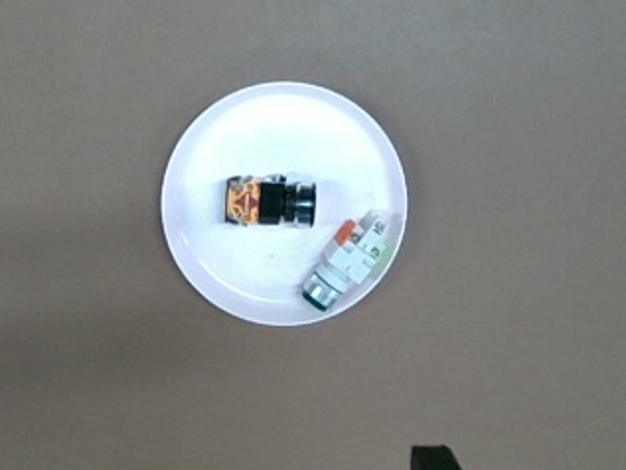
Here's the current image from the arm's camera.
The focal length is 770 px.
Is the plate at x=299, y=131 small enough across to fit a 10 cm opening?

No.

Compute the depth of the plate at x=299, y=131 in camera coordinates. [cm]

Approximately 58.0 cm.

